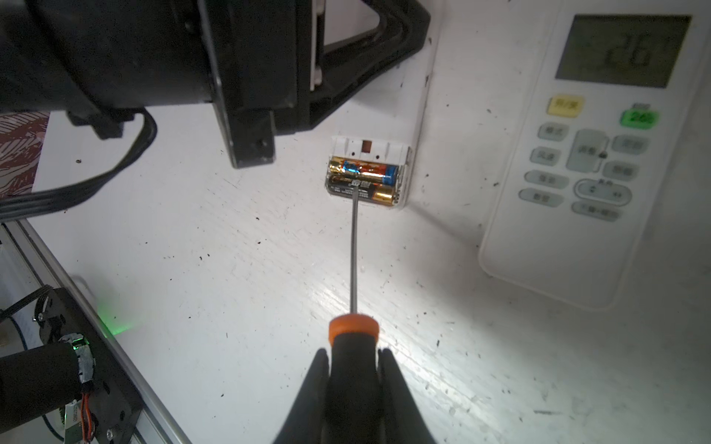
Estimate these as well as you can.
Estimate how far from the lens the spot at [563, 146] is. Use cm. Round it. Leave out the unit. 11
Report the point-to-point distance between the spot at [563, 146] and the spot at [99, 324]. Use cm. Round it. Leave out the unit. 44
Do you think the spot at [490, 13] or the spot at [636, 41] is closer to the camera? spot at [636, 41]
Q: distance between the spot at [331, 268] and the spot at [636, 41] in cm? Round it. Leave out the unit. 18
